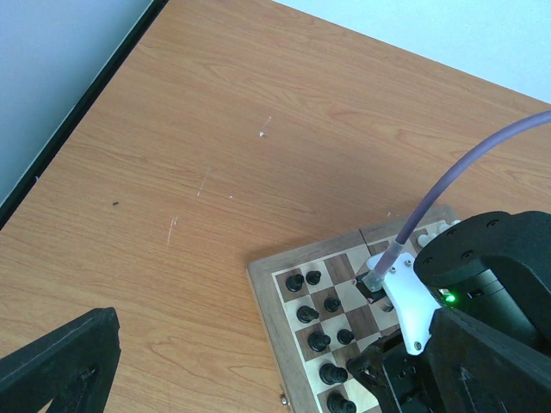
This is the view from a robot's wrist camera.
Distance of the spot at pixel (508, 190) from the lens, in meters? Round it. 0.51 meters.
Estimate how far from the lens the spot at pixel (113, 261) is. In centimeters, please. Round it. 36 centimeters.
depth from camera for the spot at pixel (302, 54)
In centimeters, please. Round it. 55 centimeters.
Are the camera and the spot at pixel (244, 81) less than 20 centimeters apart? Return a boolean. False
